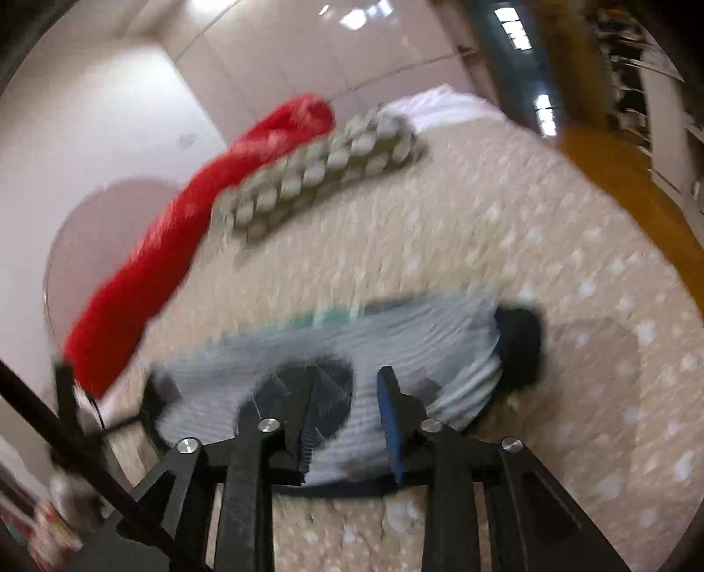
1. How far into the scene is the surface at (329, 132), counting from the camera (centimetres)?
122.8
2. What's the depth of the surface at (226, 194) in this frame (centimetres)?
72.3
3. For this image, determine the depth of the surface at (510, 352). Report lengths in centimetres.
12.4
